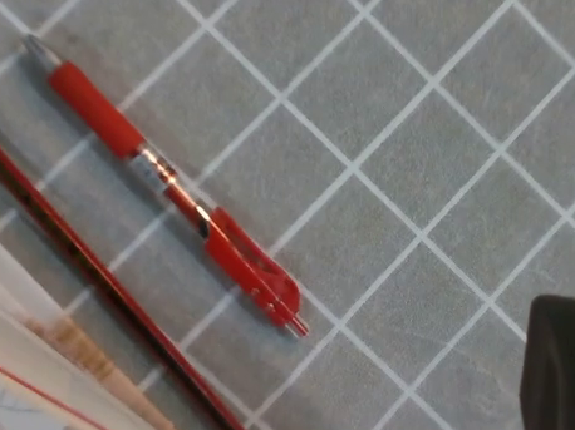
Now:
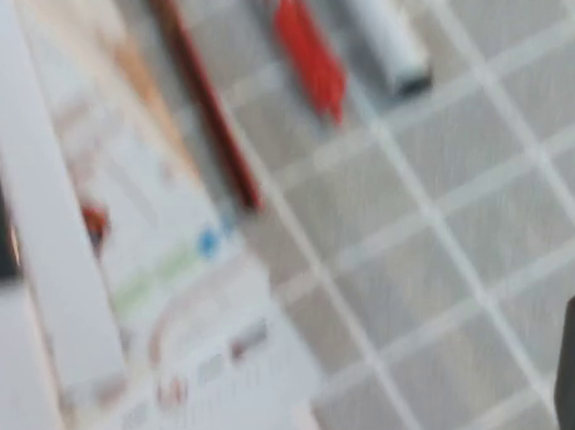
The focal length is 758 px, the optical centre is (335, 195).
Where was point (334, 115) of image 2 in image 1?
[295, 329]
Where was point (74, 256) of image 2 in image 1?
out of view
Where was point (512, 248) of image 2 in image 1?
[488, 399]
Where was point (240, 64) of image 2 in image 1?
[189, 306]
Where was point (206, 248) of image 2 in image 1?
out of view
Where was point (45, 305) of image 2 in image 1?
out of view
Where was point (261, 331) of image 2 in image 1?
out of view
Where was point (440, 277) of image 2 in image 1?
out of view
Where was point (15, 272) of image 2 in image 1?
out of view
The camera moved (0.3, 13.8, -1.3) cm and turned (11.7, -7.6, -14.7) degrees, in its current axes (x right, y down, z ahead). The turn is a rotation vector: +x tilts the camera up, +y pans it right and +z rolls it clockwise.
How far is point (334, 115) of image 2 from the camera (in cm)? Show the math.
In image 1: (295, 329)
Lens distortion: small
Without the rotation = (295, 329) rotated by (-11.7, 7.6, 14.7) degrees = (340, 493)
Shift in y = 493 - 115 = 378 px
Pixels from centre = 493 - 195 = 298 px
Depth = (focal length * move down - pixels from centre * move ahead) / shift = (758 * 13.8 - 298 * (-1.3)) / 378 = (10460.4 - (-387.4)) / 378 = 10847.8 / 378 = 28.7 cm
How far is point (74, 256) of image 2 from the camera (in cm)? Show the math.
In image 1: out of view, so can't triangulate
Depth: about 23.5 cm
